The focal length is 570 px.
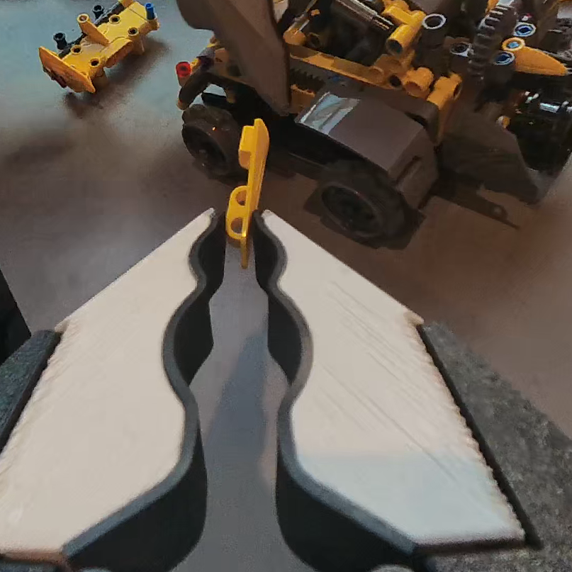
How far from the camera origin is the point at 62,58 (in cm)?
33.3

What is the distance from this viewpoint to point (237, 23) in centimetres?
21.1

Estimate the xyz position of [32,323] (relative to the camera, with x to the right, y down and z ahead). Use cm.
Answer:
(-12.2, 1.7, 26.4)

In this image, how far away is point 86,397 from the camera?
80mm

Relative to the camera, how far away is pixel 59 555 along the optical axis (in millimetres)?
61

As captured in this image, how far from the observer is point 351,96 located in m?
0.21

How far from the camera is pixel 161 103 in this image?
32.7cm

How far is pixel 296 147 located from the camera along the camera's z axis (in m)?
0.26

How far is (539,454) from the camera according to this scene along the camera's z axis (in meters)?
0.08

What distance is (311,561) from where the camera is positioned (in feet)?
0.25
